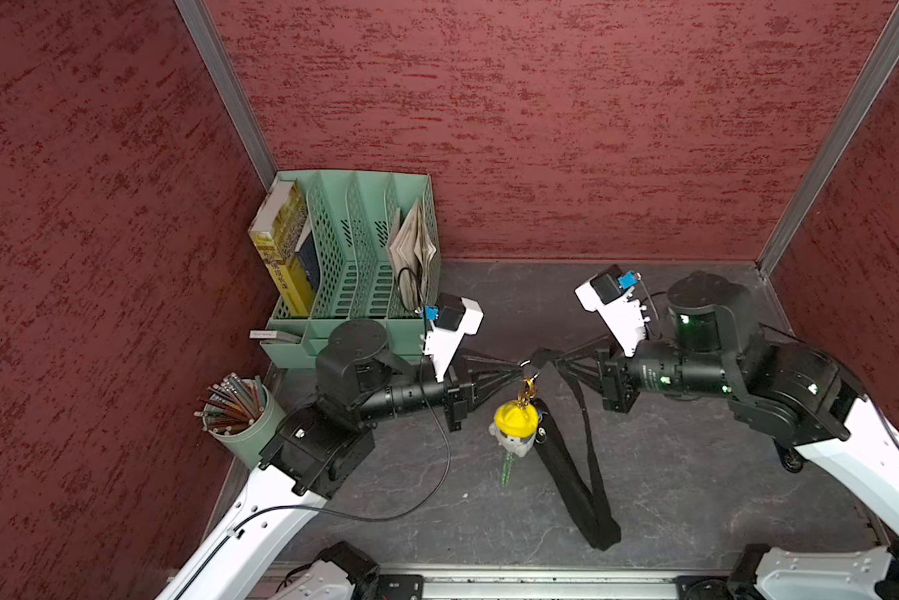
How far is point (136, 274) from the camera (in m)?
0.705
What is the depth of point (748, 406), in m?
0.422
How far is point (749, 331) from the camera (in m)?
0.418
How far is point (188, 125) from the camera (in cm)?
81.1
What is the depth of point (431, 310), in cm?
50.6
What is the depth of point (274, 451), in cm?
46.4
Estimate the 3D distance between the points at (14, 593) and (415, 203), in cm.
80.5
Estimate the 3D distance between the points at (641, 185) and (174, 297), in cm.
93.5
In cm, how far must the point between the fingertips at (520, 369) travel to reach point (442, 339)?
11.9
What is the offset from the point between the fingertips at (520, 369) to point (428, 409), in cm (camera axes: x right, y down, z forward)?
-10.5, 3.9, -4.6
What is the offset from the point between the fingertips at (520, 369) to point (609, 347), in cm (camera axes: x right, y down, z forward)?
9.5, -3.4, -7.5
